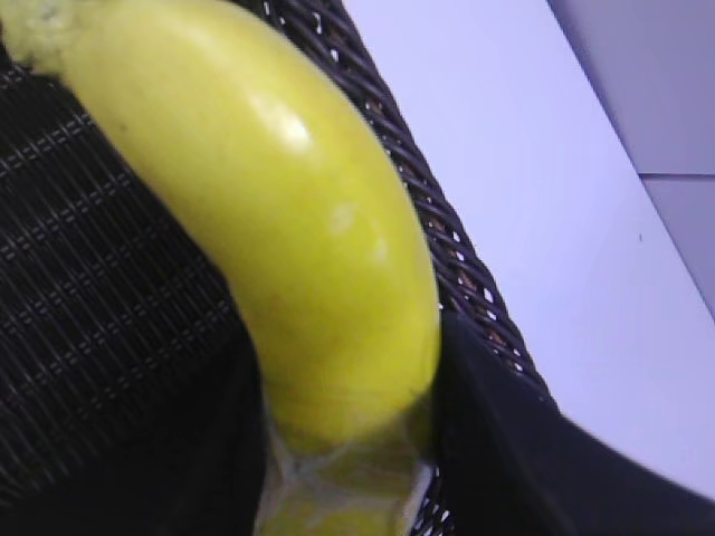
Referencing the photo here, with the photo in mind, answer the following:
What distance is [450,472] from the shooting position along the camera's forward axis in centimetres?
10.3

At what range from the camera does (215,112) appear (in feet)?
0.23

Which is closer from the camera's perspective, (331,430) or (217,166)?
(217,166)

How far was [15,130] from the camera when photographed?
18.9 cm

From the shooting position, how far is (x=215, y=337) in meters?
0.22

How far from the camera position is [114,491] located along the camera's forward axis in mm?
62

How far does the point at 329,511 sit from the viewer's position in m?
0.10

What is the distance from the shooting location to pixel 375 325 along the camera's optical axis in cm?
8.6

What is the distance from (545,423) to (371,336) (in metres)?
0.03

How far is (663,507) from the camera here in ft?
0.19

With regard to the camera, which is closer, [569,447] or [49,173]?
[569,447]

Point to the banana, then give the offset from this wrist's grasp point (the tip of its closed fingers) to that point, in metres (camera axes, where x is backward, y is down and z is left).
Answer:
(302, 246), offset (0.043, -0.026, 0.007)

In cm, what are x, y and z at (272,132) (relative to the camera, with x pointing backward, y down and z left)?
(-7.2, -1.5, 1.2)

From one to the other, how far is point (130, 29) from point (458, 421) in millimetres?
78

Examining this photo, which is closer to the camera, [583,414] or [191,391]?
[191,391]

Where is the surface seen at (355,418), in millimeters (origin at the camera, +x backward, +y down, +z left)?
(-93, 29, 1)

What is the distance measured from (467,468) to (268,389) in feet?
0.12
